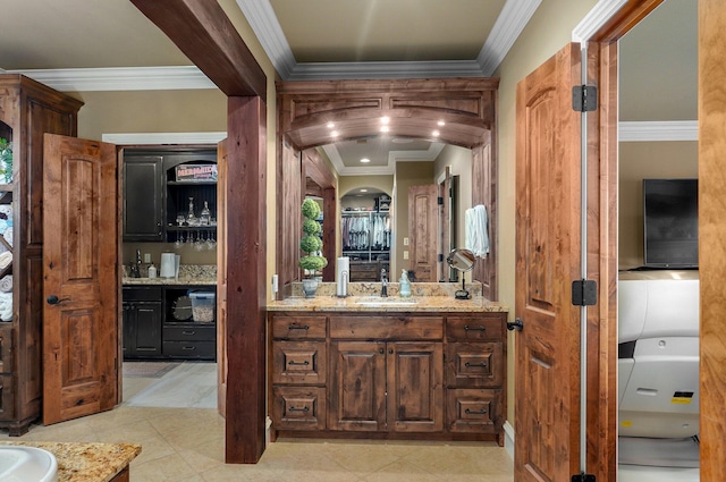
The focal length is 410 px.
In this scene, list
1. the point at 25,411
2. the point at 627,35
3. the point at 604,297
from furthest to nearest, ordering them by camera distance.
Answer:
1. the point at 25,411
2. the point at 627,35
3. the point at 604,297

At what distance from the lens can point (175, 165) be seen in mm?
4652

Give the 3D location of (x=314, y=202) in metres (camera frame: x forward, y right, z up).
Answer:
(3.47, -0.41, 0.33)

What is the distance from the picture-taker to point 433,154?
355 centimetres

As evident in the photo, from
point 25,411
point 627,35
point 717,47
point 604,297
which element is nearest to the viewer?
point 717,47

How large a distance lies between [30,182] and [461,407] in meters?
3.46

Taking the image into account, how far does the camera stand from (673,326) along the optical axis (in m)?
2.22

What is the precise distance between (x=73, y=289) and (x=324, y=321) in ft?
6.54

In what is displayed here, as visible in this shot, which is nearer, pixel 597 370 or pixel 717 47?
pixel 717 47

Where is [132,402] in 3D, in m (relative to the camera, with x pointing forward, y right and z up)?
(3.50, -1.99, -1.39)

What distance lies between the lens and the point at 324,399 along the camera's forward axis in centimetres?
277

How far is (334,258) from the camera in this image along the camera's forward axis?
358cm

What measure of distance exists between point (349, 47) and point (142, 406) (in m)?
3.32

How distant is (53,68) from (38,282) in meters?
1.79

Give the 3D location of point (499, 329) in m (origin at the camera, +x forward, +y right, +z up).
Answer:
(2.76, 0.93, -0.60)

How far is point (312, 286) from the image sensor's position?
320 centimetres

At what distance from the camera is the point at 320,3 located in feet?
7.92

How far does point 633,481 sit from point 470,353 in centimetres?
110

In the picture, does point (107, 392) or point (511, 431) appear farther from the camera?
point (107, 392)

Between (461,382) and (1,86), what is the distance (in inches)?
151

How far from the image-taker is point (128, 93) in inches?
138

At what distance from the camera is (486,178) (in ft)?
10.1

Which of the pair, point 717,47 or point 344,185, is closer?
point 717,47
